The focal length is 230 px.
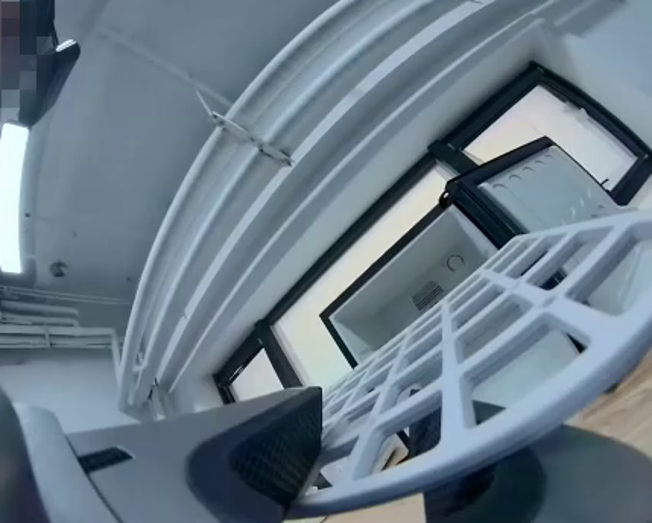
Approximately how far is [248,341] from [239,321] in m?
0.33

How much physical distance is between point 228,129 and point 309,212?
1.809 feet

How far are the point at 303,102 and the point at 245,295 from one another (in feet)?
3.64

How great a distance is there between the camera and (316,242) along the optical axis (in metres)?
1.33

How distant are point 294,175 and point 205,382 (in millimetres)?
1962

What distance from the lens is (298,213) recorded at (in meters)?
1.26

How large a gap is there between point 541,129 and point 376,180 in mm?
971

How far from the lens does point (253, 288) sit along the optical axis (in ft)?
4.55

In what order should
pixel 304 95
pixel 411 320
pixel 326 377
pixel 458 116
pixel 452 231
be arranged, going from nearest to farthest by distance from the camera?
pixel 452 231 → pixel 411 320 → pixel 304 95 → pixel 458 116 → pixel 326 377

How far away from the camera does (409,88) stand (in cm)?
98.8

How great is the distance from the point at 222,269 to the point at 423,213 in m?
1.25

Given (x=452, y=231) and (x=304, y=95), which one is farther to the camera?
(x=304, y=95)

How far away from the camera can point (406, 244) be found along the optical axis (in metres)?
0.45

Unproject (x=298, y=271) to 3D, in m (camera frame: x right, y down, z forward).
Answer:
(-0.175, 0.062, 1.465)

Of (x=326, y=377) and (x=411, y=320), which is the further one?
(x=326, y=377)

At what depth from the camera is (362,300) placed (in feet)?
1.77

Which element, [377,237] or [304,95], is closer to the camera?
[304,95]

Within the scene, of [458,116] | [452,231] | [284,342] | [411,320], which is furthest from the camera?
[284,342]

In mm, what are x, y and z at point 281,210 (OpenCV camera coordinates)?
(-253, -290, 1305)

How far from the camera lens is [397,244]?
45.9cm

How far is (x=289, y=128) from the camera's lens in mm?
935

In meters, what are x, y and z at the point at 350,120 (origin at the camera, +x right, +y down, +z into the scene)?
(0.102, -0.708, 1.057)

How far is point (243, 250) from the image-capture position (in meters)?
1.40
